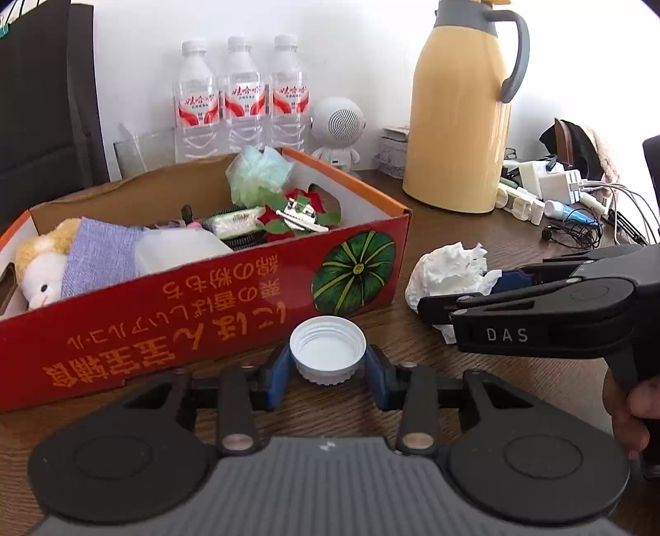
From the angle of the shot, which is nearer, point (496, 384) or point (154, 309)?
point (496, 384)

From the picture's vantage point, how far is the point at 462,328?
0.14 m

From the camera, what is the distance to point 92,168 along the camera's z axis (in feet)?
0.91

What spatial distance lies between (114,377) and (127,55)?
40.7 cm

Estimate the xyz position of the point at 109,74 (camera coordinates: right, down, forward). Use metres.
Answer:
(-0.299, -0.274, 0.269)

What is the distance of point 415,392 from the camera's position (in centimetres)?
8.3

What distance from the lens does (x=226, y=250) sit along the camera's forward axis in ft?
0.66

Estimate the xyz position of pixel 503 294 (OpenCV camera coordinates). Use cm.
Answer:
(8.4, 0.9, 13.2)

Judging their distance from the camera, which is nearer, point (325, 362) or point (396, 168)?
point (325, 362)

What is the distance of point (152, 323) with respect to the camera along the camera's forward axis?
0.13 meters

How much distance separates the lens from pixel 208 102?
1.052ft

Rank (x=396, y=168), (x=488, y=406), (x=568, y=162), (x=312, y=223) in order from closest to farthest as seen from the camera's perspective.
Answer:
1. (x=488, y=406)
2. (x=312, y=223)
3. (x=396, y=168)
4. (x=568, y=162)

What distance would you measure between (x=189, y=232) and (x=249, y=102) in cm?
23.9

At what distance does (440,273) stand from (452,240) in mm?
131

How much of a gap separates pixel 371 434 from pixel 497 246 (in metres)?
0.26

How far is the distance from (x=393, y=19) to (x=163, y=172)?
45.3 centimetres

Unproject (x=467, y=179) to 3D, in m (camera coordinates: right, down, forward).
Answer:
(0.174, -0.122, 0.348)

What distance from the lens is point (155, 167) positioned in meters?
0.34

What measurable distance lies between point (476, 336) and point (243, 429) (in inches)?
4.38

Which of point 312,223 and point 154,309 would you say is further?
point 312,223

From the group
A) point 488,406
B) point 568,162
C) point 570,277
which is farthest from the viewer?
point 568,162

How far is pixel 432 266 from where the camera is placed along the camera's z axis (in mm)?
202

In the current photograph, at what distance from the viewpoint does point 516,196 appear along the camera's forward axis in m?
0.38
